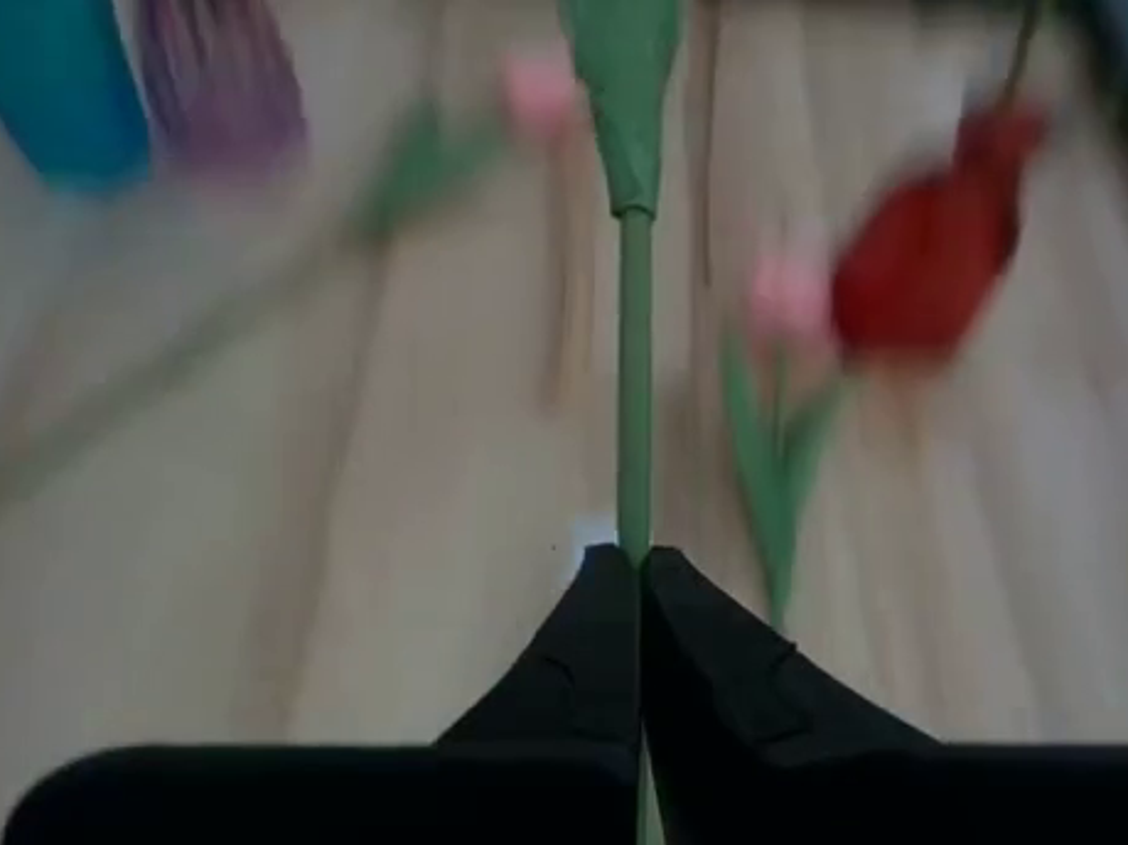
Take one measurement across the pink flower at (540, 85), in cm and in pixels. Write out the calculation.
True size ≈ 4.2 cm
Edges: (533, 52), (552, 138)
Apparent size = √((552 − 533)² + (138 − 52)²) = 88 px
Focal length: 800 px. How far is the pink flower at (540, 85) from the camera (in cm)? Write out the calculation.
Depth = focal length × true size / apparent size = 800 × 4.2 / 88 = 38.2 cm
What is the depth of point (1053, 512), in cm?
31.6
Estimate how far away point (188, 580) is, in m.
0.277
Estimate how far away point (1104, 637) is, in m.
0.290
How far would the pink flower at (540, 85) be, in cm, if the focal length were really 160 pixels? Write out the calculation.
Depth = focal length × true size / apparent size = 160 × 4.2 / 88 = 7.6 cm
